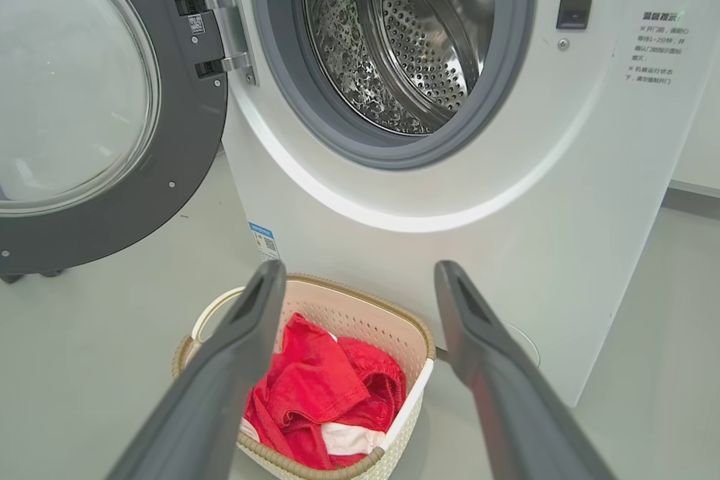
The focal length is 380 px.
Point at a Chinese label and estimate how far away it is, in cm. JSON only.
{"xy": [660, 40], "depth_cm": 25.2}
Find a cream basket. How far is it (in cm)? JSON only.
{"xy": [354, 313], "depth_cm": 54.0}
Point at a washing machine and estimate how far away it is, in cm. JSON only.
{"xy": [495, 166], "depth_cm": 38.9}
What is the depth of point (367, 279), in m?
0.584
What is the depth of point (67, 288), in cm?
90.3
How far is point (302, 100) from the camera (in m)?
0.462
